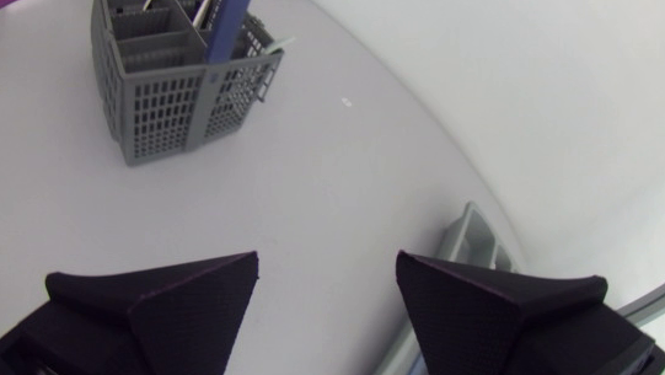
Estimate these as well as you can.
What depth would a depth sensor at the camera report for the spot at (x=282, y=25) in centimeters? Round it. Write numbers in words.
Fifty centimetres.
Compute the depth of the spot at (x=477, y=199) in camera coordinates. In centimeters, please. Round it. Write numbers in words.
Fifty-seven centimetres.
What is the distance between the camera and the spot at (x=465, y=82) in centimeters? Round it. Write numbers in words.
Fifty-eight centimetres.
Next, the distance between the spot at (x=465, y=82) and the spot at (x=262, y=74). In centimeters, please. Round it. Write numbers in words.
Fifty-three centimetres.
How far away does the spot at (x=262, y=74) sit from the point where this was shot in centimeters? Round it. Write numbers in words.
Twenty-four centimetres.
